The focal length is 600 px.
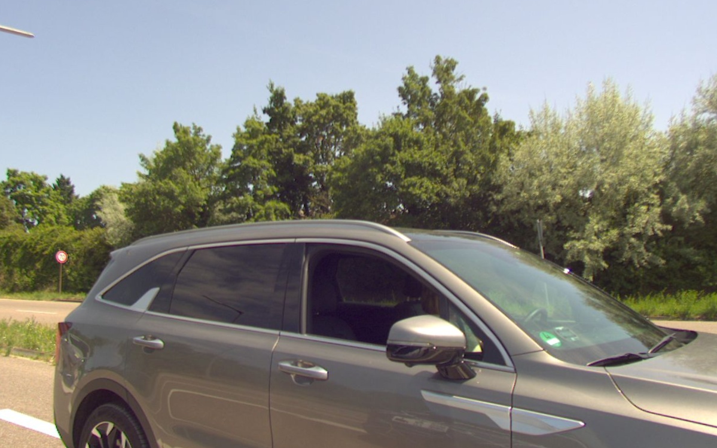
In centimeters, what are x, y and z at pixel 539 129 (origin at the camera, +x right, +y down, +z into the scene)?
(703, -355, 2431)

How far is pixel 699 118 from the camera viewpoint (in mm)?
23190

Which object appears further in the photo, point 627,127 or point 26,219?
point 26,219

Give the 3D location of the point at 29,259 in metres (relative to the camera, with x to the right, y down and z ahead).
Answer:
(-22.53, 2.35, 39.11)

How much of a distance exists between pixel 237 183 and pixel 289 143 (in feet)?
13.3

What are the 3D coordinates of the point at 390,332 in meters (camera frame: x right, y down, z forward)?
(0.22, 0.72, 4.08)

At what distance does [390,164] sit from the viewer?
911 inches

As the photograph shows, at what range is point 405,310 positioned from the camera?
3393 millimetres

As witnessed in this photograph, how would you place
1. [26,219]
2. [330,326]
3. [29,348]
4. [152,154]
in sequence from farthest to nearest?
[26,219] → [152,154] → [29,348] → [330,326]

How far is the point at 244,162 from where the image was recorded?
93.9 feet

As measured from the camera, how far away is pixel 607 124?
2152cm

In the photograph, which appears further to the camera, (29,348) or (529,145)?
(529,145)

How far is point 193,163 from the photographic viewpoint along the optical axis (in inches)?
1150

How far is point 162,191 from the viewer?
2824 centimetres

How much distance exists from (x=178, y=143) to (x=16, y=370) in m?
21.8

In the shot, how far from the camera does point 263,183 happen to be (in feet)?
95.4

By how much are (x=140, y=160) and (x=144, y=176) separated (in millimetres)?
1454

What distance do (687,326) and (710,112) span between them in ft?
79.3

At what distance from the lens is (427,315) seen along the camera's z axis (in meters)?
3.45

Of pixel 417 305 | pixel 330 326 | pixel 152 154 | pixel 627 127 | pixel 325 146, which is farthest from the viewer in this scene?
pixel 152 154

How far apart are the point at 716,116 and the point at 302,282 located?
83.2 feet

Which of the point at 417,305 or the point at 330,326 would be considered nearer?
the point at 417,305

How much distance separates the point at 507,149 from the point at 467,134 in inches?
69.0
